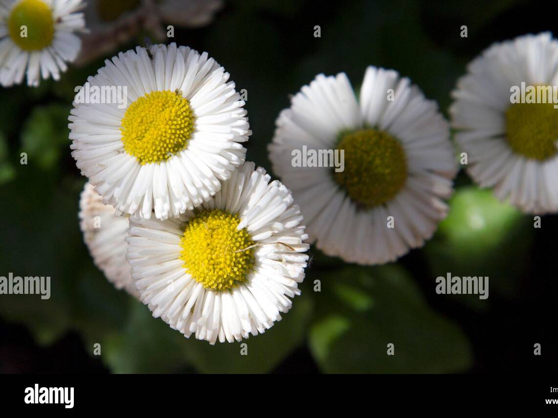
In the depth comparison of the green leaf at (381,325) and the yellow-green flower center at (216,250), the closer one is the yellow-green flower center.
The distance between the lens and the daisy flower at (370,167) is 12.6 centimetres.
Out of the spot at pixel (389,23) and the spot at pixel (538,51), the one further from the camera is the spot at pixel (389,23).
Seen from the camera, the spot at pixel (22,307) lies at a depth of 15.5 centimetres.
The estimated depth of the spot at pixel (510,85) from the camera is 13.9 centimetres.
